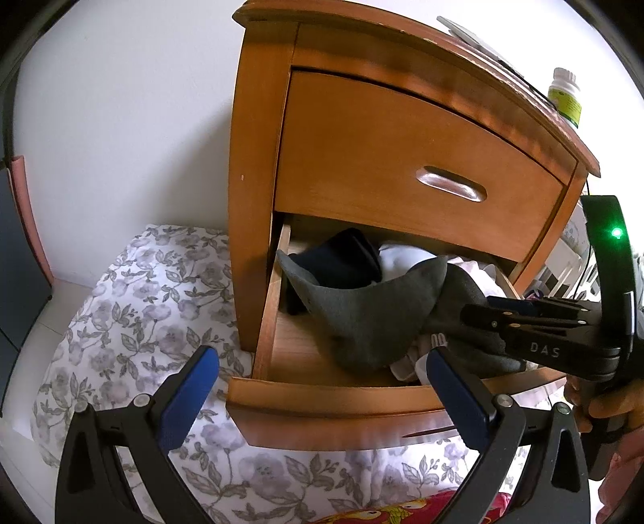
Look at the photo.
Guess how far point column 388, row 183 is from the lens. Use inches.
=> 9.1
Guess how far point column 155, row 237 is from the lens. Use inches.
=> 23.3
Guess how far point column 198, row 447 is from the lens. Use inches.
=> 10.5
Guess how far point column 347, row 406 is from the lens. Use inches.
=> 4.7
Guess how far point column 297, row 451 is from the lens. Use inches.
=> 11.8
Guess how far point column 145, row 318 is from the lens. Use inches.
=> 16.0
